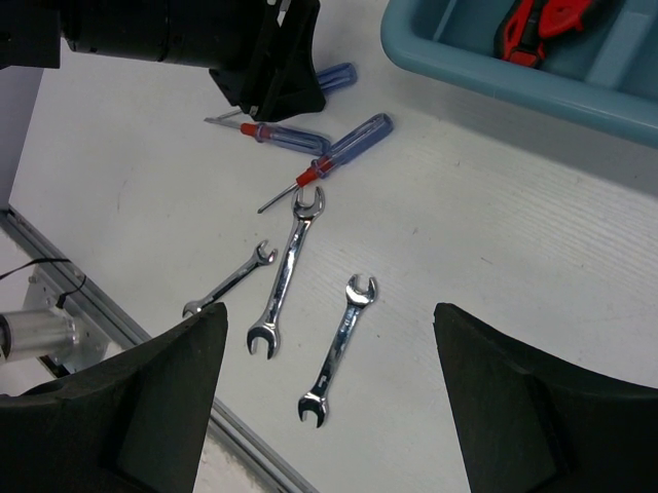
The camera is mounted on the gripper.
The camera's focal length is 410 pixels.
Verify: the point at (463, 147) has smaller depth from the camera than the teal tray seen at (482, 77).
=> Nope.
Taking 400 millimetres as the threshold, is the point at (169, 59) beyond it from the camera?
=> Nope.
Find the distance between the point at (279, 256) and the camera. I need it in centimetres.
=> 40.9
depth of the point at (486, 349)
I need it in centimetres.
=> 9.8
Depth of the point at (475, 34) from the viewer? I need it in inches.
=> 11.9
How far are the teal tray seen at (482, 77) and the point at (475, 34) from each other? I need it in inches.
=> 3.7
